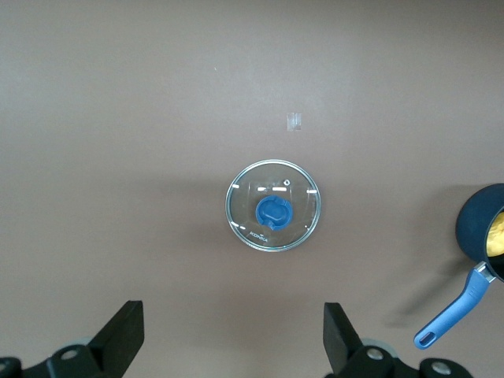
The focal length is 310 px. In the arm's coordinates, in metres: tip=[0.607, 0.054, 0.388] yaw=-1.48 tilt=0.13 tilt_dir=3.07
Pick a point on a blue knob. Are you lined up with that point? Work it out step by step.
Blue knob: at (273, 210)
Going straight down, the gripper lands at: (253, 179)
Error right in the image ≈ 0.034 m
Error up in the image ≈ -0.043 m
Image right, in the arm's axes = (cos(yaw), sin(yaw)) = (cos(-1.48), sin(-1.48)) = (0.091, -0.996)
Image up, in the arm's axes = (-sin(yaw), cos(yaw)) = (0.996, 0.091)
Move = error right · image right + error up · image up = 0.034 · (0.091, -0.996) + (-0.043) · (0.996, 0.091) = (-0.040, -0.038) m
Goal = tip + move = (0.607, 0.054) + (-0.040, -0.038) = (0.567, 0.016) m
Length of the move = √((-0.040)² + (-0.038)²) = 0.055 m
Lined up (within 0.02 m)? 0.055 ≥ 0.02, so no
